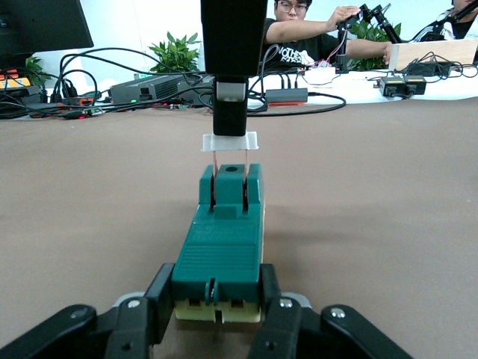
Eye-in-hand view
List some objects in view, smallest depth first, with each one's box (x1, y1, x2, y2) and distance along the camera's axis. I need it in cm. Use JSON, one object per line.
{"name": "gray electronic device box", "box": [178, 75, 214, 107], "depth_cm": 66.5}
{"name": "gray electronic device box", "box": [111, 75, 184, 104], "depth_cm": 73.2}
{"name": "black computer monitor", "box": [0, 0, 93, 69], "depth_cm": 73.9}
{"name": "black power adapter", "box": [406, 61, 453, 77], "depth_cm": 90.3}

